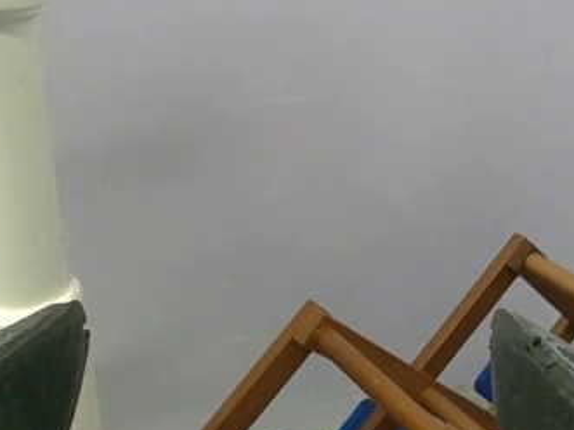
If I'm looking through this camera, how far away is the spot at (x=248, y=139) in m? Use a full sentence.
Answer: From the lens, the spot at (x=248, y=139) is about 0.529 m away.
Can you tell how far the spot at (x=443, y=208) is from the camera in m? Use a full sentence.
Answer: In this image, the depth of the spot at (x=443, y=208) is roughly 0.621 m.
Which of these is closer to the viewer: the spot at (x=156, y=245) or the spot at (x=96, y=416)? Use a full sentence.
Answer: Depth-wise, of the spot at (x=156, y=245) and the spot at (x=96, y=416), the nearer is the spot at (x=96, y=416).
I'd like the distance from the camera to the spot at (x=243, y=99). I need it in m. Use a full sentence.
Answer: The estimated depth of the spot at (x=243, y=99) from the camera is 0.516 m.
i need the depth for the spot at (x=276, y=26)
I need it in m. Use a full sentence.
Answer: In camera coordinates, the spot at (x=276, y=26) has a depth of 0.505 m.
What's the depth to the spot at (x=77, y=71) in m? Use a full sentence.
Answer: The distance from the camera to the spot at (x=77, y=71) is 0.467 m.
Determine the distance from the spot at (x=96, y=416) to the spot at (x=248, y=139). I need it in m. Use a full sentence.
Answer: The distance of the spot at (x=96, y=416) from the spot at (x=248, y=139) is about 0.300 m.
